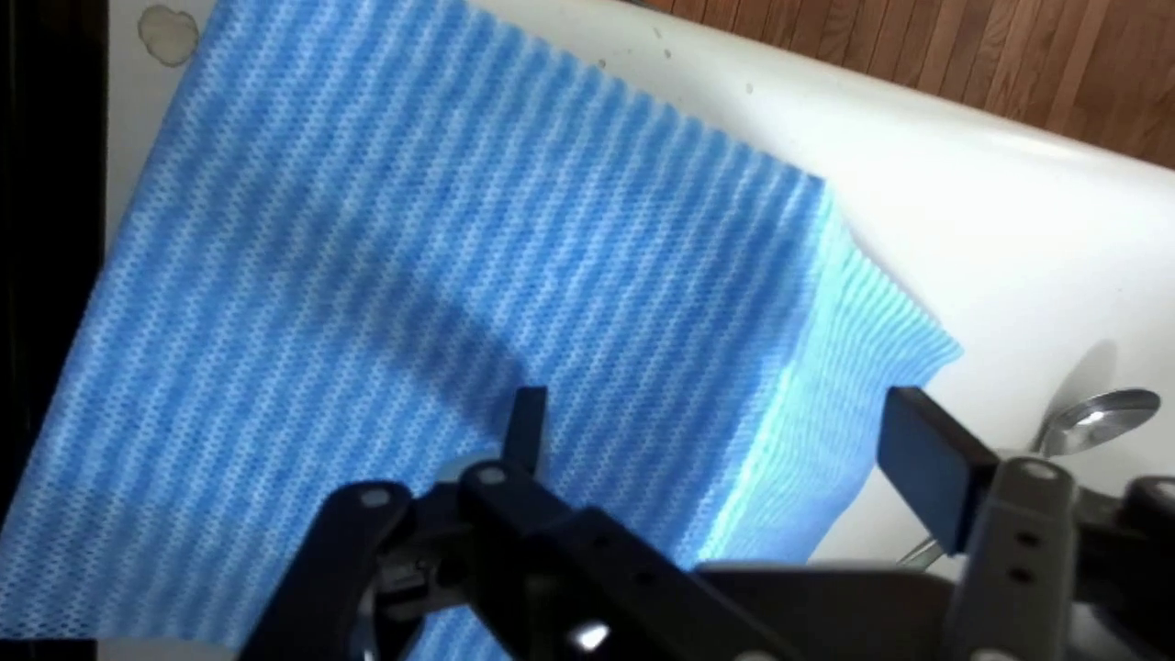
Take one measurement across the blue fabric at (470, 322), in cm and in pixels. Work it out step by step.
Real span ≈ 23.6 cm
Edges: (83, 322), (933, 322)
Span in the image = 933 − 83 = 850 px
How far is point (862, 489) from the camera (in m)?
0.256
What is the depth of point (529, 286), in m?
0.153
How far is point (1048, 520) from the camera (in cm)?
9.7
